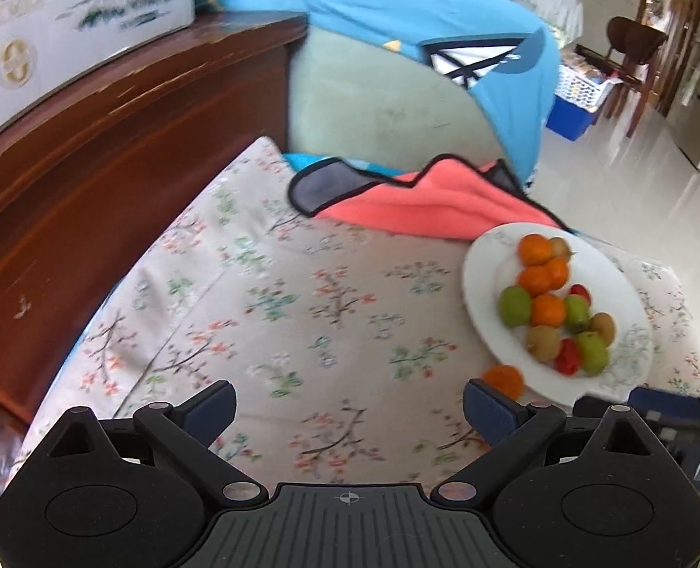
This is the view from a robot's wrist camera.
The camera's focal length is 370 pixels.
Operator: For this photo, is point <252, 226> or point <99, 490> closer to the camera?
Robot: point <99, 490>
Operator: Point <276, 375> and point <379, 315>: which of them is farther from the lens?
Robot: point <379, 315>
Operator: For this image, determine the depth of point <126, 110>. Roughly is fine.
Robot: 7 in
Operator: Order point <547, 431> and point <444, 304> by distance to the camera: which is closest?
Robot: point <547, 431>
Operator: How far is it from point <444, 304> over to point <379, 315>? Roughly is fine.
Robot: 2 in
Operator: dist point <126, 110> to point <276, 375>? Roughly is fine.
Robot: 8 in
